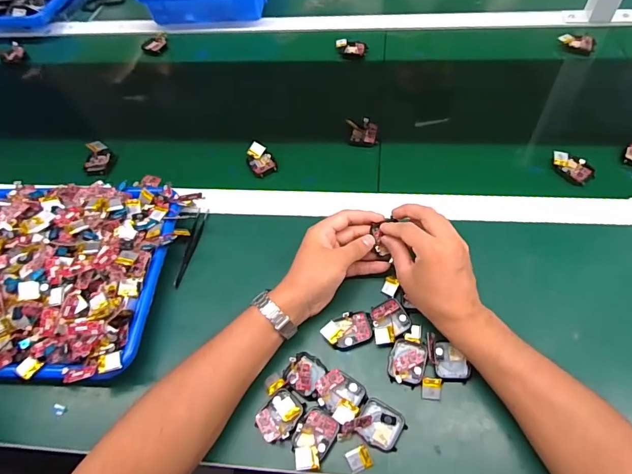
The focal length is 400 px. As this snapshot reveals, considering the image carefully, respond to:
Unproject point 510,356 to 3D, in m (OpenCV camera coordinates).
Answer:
(0.180, 0.110, 0.358)

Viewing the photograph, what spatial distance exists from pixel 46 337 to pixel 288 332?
255 mm

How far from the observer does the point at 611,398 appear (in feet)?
1.250

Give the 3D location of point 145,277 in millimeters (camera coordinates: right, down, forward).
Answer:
(-196, 47, 487)

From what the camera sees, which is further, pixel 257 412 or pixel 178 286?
pixel 178 286

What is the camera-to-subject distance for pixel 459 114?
107.4 centimetres

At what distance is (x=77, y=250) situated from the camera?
1.569 feet

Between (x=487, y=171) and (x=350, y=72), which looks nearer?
(x=487, y=171)

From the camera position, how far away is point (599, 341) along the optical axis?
0.409 metres

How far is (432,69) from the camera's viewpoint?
1.016 m

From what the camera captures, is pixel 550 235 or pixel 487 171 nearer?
pixel 550 235

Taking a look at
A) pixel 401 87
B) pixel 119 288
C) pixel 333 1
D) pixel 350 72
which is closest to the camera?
pixel 119 288

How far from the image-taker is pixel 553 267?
45.8cm

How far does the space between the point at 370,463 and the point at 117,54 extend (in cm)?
113.4

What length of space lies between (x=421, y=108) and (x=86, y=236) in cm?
88.9

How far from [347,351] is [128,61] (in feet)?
3.462

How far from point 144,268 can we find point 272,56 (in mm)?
503

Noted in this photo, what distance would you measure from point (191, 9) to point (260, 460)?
0.786 meters

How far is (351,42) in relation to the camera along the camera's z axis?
2.374 ft

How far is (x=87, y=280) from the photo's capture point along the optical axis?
1.530ft

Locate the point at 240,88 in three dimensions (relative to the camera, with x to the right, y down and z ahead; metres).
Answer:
(-0.173, -0.345, 0.959)

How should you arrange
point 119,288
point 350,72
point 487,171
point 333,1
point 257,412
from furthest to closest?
point 333,1 > point 350,72 > point 487,171 > point 119,288 > point 257,412

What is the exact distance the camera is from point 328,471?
0.390m
